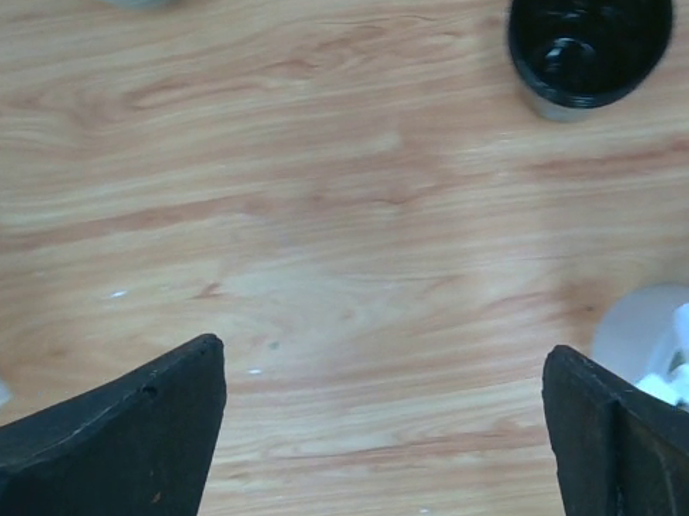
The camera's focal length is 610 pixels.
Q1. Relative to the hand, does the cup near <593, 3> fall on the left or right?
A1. Right, no doubt.

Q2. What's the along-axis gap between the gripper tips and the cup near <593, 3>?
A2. 27.2 centimeters in the pointing direction.

